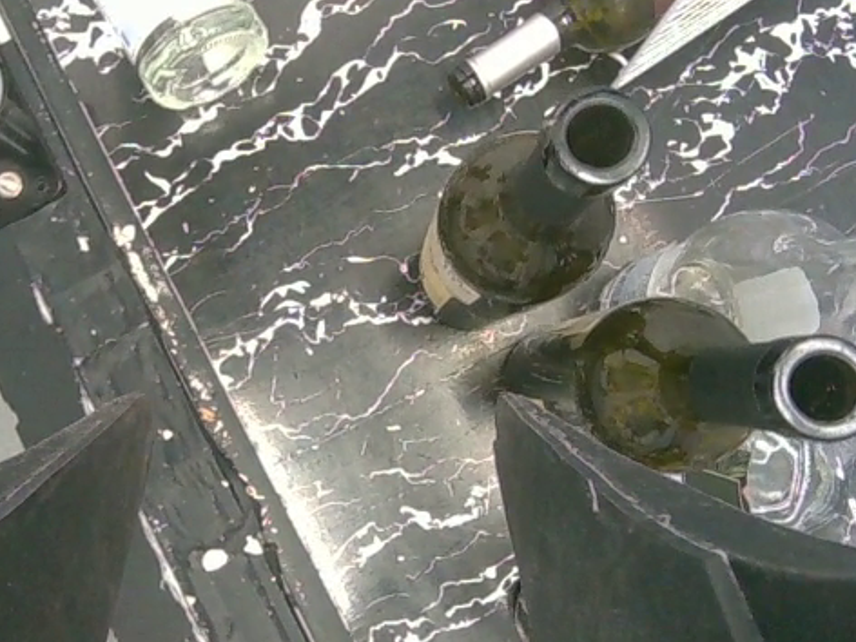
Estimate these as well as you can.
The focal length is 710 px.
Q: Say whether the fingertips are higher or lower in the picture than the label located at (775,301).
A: In the picture, the fingertips appear lower than the label located at (775,301).
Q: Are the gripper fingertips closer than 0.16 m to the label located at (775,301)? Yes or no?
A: No.
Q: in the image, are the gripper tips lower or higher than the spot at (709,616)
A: The gripper tips are higher in the image.
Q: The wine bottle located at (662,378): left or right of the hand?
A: Right.
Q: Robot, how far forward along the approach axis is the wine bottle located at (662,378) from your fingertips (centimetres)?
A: That'd be 7.2 cm.
